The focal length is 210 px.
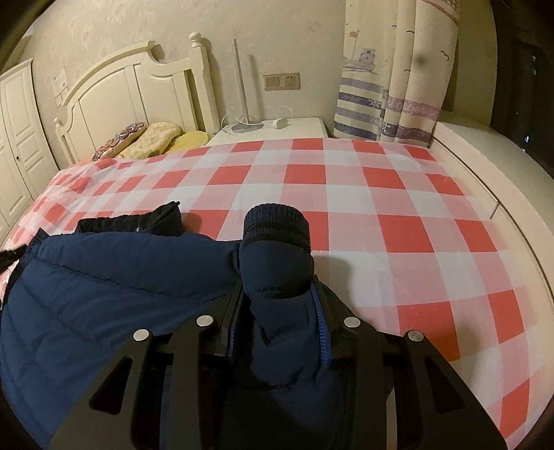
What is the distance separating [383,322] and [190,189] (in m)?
0.29

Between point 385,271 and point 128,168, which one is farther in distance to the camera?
point 128,168

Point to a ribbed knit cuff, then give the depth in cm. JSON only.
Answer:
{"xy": [275, 225], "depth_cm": 11.9}

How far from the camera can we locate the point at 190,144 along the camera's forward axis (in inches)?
33.78

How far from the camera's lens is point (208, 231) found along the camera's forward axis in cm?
22.4

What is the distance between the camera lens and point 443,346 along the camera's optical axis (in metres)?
0.10

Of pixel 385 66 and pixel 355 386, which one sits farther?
pixel 385 66

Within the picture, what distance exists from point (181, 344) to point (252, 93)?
1070 millimetres

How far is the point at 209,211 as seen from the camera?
9.78 inches

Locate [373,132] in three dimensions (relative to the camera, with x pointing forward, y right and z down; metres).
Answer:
(0.623, 0.325, -0.330)

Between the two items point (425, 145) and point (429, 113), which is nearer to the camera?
point (429, 113)

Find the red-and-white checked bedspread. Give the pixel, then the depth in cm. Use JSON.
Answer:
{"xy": [346, 194], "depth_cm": 24.4}

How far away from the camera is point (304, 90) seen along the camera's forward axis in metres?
0.84

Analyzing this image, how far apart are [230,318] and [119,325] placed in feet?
0.38

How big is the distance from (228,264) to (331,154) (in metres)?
0.27

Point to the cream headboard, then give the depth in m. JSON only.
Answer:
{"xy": [132, 86], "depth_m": 0.758}

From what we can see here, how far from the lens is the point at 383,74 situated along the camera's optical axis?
0.47 m

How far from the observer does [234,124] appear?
3.198 feet

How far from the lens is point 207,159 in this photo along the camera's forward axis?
0.37m

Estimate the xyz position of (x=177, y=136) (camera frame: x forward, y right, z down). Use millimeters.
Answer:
(938, -521, -480)
